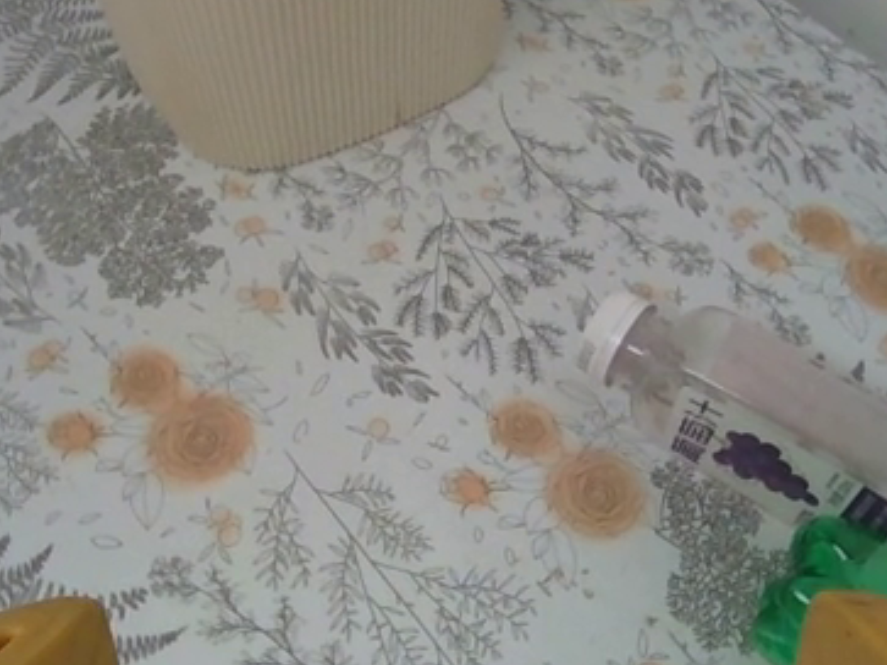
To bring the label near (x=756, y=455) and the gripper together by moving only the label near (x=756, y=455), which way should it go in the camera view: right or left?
Left
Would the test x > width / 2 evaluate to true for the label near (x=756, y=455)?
Yes
